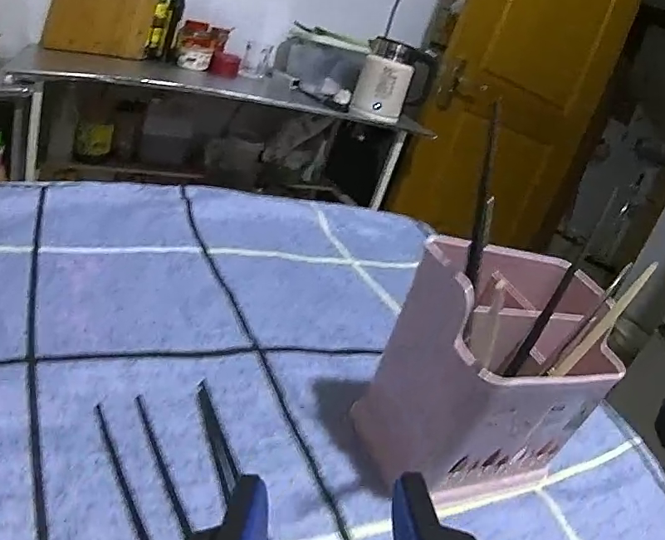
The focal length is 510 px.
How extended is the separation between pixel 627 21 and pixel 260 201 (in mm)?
1933

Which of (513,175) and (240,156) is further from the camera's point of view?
(513,175)

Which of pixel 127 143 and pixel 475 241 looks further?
pixel 127 143

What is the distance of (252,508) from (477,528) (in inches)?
9.65

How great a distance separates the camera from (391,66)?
4.390ft

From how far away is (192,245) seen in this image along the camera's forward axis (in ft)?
1.598

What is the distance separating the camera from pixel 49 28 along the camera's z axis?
123.2 cm

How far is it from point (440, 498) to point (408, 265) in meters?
0.349

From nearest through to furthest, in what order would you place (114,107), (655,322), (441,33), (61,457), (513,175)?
(61,457) < (114,107) < (441,33) < (513,175) < (655,322)

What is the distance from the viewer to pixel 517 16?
1.491m

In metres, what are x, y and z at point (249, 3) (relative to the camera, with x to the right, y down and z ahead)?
(-0.261, -0.884, 1.498)

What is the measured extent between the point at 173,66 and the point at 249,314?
47.56 inches

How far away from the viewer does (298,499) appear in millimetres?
270

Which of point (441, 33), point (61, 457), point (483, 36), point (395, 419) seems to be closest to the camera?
point (61, 457)

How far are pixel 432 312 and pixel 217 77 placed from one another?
1.285m

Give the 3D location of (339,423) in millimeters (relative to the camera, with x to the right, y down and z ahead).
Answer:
(5, 104, 337)

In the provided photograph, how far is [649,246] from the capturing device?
269.3 cm

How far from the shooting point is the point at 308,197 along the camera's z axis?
172.9 cm

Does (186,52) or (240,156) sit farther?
(240,156)

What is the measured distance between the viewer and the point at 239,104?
1610 mm

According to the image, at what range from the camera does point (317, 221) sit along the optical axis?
62.9cm

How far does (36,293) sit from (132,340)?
0.096 m

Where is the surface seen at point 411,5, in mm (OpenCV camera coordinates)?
(290, -1005, 1719)
